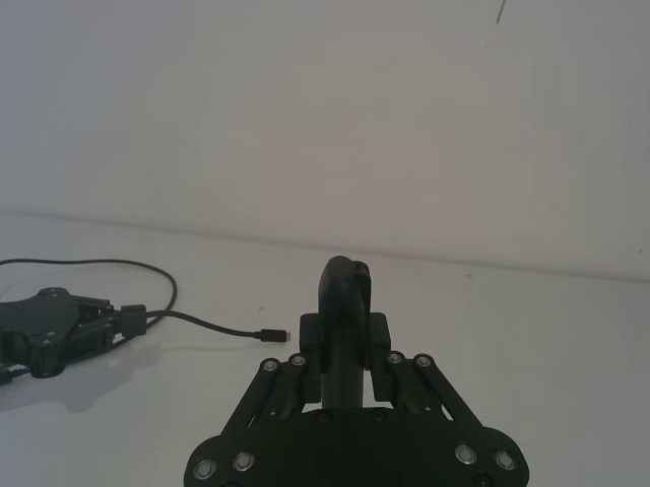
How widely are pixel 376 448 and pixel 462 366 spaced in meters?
0.33

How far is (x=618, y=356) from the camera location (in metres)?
0.42

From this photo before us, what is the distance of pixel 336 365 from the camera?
15.2 centimetres

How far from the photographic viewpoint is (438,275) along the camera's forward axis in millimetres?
532

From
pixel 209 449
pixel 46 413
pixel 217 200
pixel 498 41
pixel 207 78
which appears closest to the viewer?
pixel 209 449

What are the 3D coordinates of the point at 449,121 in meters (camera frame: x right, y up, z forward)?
(0.152, 0.152, 0.494)

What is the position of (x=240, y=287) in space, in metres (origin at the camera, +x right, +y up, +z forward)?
(-0.107, -0.054, 0.491)

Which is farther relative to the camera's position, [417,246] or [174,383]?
[417,246]

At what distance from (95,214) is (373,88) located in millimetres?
503

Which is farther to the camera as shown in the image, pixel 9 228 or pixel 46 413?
pixel 9 228

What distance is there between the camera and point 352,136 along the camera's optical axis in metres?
0.53

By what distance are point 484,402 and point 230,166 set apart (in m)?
0.45

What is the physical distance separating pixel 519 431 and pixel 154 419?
0.31 metres

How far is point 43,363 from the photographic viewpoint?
0.898 ft

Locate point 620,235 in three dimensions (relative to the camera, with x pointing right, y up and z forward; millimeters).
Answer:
(388, 10, 523)

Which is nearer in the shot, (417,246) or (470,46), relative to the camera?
(470,46)

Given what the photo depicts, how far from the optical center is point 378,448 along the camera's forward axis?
0.330ft

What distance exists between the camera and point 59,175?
0.65m

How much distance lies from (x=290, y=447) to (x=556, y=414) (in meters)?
0.34

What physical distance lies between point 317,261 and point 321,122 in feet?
0.61

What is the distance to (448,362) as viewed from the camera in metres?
0.40

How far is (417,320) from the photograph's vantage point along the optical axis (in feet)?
1.49

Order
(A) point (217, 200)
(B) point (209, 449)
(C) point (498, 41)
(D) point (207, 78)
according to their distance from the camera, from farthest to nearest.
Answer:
(A) point (217, 200) → (D) point (207, 78) → (C) point (498, 41) → (B) point (209, 449)
